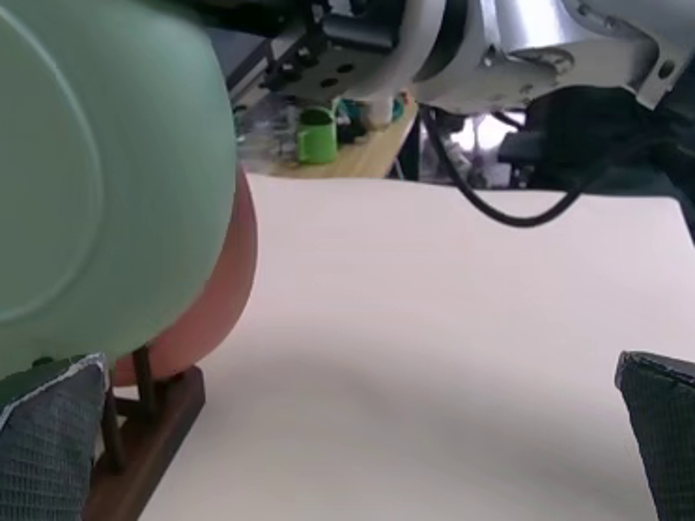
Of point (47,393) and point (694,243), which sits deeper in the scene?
point (694,243)

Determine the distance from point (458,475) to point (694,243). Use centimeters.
36.2 centimetres

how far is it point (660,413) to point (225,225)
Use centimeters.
16.0 centimetres

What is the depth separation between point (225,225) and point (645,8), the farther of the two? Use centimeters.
3.7 centimetres

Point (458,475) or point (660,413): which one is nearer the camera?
point (660,413)

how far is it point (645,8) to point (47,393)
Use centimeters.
25.3 centimetres

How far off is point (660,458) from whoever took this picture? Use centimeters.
9.4 centimetres

